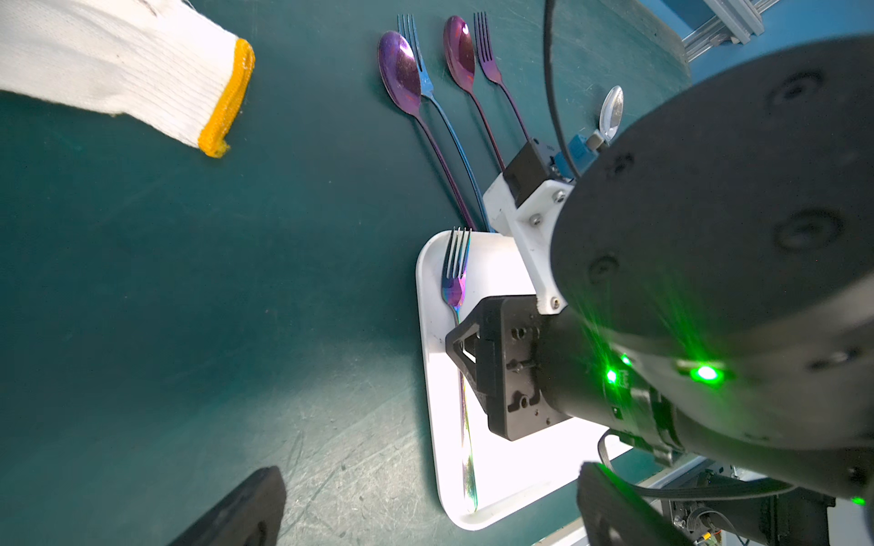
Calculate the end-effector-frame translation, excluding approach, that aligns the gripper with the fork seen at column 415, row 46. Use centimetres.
left 1.6 cm; up 14.2 cm
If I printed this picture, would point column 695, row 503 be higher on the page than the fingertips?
no
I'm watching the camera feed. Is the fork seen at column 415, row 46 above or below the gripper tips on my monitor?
above
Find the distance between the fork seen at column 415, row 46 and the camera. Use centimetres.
about 26.9 cm
